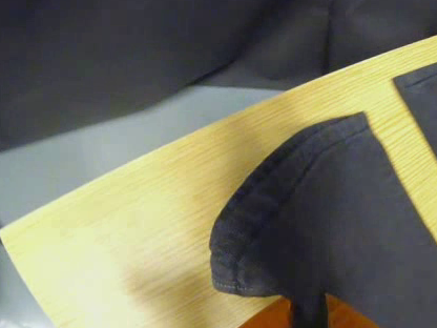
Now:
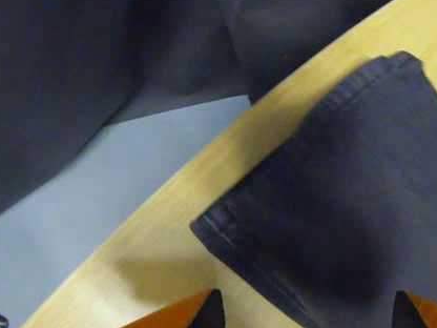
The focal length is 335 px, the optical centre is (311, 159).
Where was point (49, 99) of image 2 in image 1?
[161, 41]
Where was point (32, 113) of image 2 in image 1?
[138, 48]
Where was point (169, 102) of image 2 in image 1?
[252, 84]
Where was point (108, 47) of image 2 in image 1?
[236, 11]
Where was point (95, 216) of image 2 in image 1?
hidden
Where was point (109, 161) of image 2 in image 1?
[177, 124]
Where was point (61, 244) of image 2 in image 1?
hidden
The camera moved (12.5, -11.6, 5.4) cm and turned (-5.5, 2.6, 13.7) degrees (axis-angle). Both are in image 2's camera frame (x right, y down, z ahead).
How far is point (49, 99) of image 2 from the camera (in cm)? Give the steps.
Same point in image 1: (161, 41)
Lens distortion: too large to triangulate
Depth ≈ 52.5 cm
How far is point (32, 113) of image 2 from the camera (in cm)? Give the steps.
Same point in image 1: (138, 48)
Lens distortion: too large to triangulate
Depth ≈ 51.0 cm
